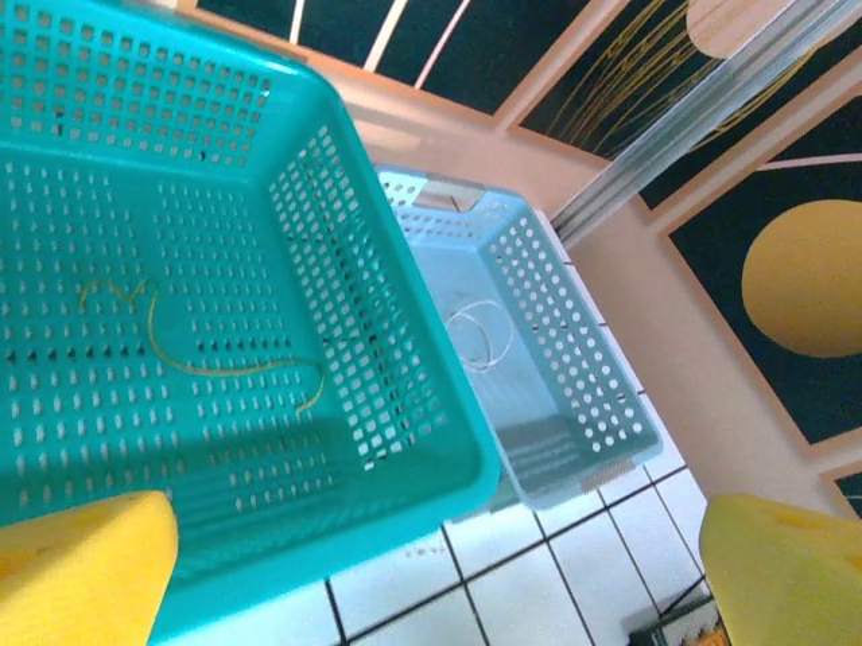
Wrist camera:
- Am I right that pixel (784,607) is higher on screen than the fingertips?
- No.
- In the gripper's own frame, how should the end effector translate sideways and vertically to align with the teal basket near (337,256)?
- Move 0.069 m to the left and 0.055 m down.
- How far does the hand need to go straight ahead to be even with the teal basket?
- 0.300 m forward.
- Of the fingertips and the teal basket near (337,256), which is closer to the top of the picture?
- The teal basket near (337,256) is nearer the top of the picture than the fingertips.
